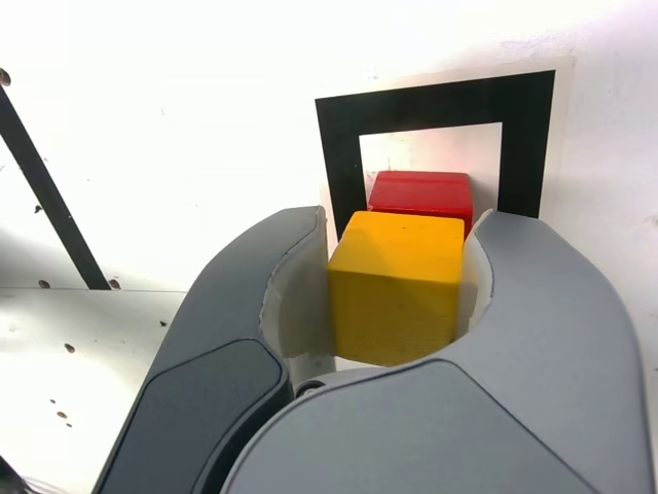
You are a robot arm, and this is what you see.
what depth is the surface at (631, 259) at
=> 0.184 m.
Seen from the camera, which is farther off, the surface at (335, 47) or the surface at (45, 41)?
=> The surface at (45, 41).
How far is the surface at (194, 262) away from the surface at (432, 18)?
=> 0.183 m.
Depth-wise, the surface at (45, 344) or the surface at (194, 262): which comes first?
=> The surface at (194, 262).
Estimate the camera's range to the surface at (173, 189).
=> 0.223 m.
Estimate the distance between the camera and the surface at (432, 18).
=> 0.153 m.
